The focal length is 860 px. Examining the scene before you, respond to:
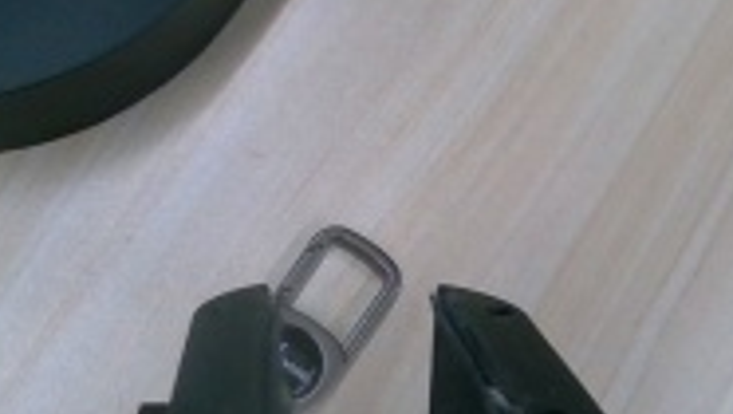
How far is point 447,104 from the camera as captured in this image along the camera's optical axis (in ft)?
0.659

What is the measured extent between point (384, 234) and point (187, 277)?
44 millimetres

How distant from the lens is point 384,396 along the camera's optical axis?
0.593 ft

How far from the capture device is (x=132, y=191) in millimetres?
183

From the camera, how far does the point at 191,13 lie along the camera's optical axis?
0.173m

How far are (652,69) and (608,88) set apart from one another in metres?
0.012

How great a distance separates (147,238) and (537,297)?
86mm

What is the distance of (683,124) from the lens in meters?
0.209

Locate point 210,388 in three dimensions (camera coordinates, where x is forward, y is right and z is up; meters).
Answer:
(0.081, -0.015, -0.018)

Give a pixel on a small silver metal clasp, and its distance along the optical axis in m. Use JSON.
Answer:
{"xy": [340, 277], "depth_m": 0.186}

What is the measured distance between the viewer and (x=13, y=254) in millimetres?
175

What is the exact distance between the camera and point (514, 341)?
3.66 inches

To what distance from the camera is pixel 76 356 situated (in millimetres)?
172

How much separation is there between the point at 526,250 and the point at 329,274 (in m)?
0.044

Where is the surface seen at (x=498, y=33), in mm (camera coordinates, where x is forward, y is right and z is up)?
(208, 29, 39)
